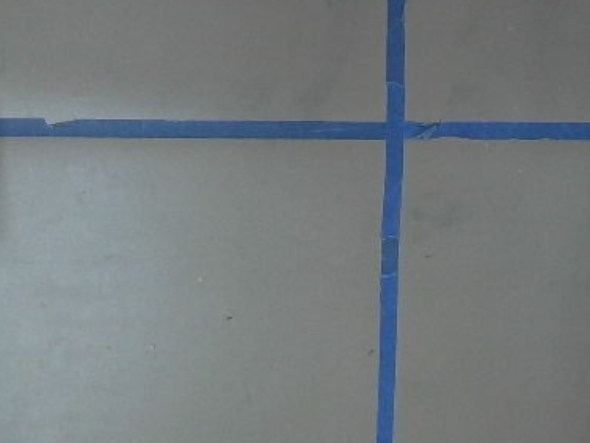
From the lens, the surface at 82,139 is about 16.8 inches away.
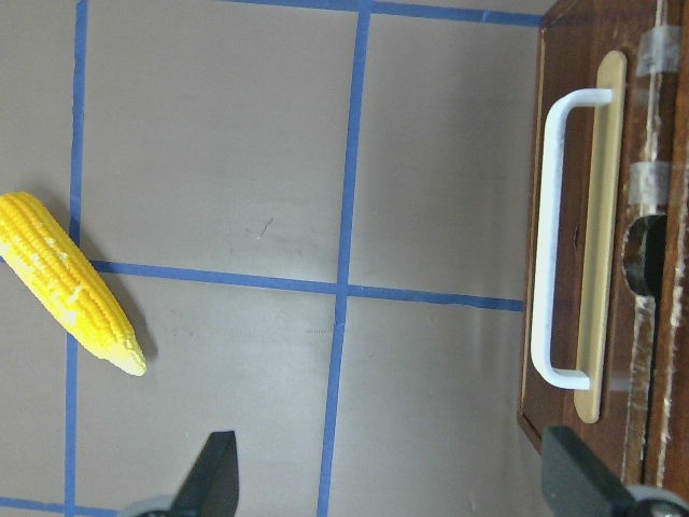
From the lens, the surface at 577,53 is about 13.0 inches away.
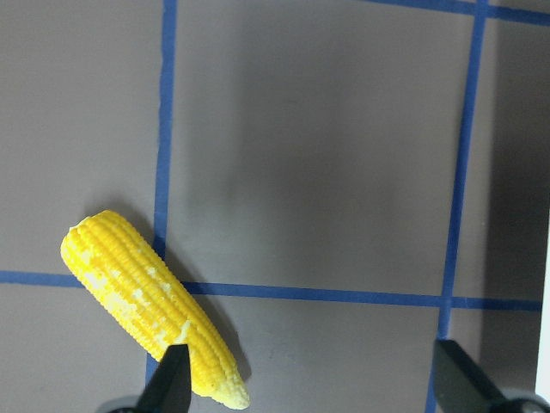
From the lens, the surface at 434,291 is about 13.4 inches away.
